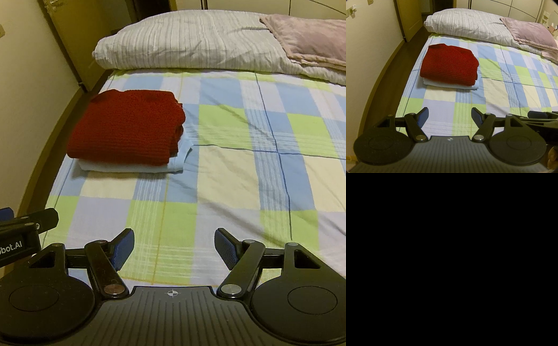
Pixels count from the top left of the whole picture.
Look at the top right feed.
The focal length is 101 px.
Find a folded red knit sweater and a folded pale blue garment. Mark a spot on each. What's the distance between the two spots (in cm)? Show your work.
Folded red knit sweater: pixel (449, 65), depth ≈ 41.4 cm
Folded pale blue garment: pixel (452, 85), depth ≈ 44.2 cm
Gap across the image ≈ 8.3 cm
Depth gap = 44.2 − 41.4 = 2.8 cm
Straight-line distance = √(gap across the image² + depth gap²) = √(8.3² + 2.8²) = 8.8 cm
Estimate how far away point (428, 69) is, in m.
0.39
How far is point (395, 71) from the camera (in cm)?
113.0
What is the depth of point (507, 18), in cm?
76.8
